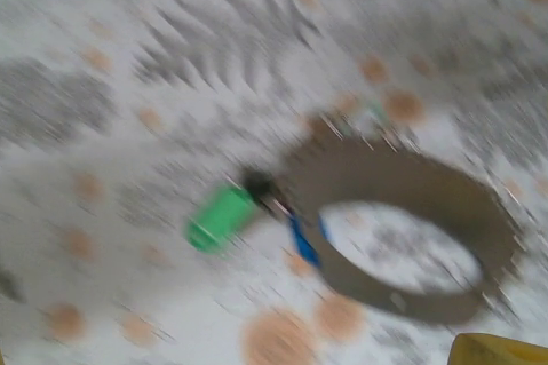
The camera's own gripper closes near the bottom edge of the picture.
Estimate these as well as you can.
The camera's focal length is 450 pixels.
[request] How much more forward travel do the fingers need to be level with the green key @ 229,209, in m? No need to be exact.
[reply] 0.17
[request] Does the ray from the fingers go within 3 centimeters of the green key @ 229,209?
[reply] no
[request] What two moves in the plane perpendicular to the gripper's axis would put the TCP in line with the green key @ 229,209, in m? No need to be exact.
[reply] 0.01 right, then 0.06 down
